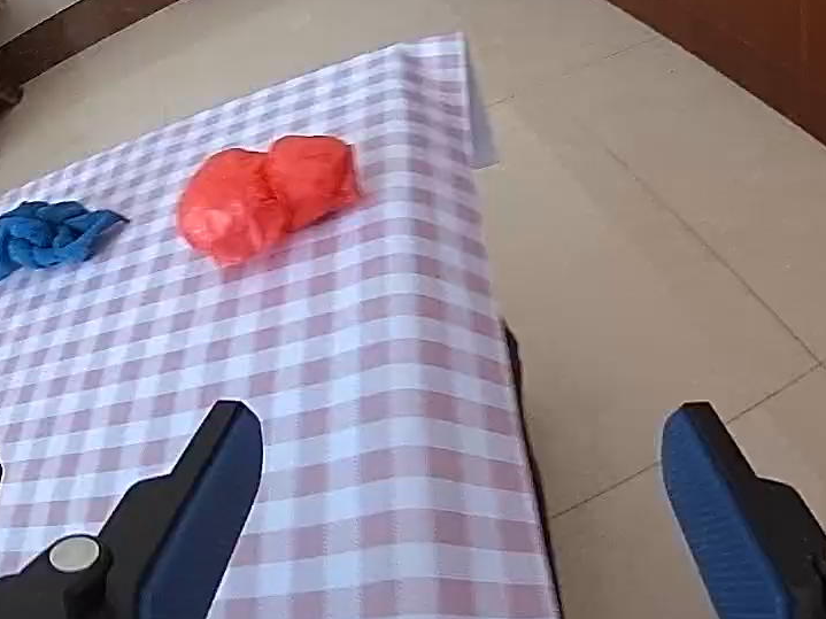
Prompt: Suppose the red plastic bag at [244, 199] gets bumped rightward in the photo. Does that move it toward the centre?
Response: yes

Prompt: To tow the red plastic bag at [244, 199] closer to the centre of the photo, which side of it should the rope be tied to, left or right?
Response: right

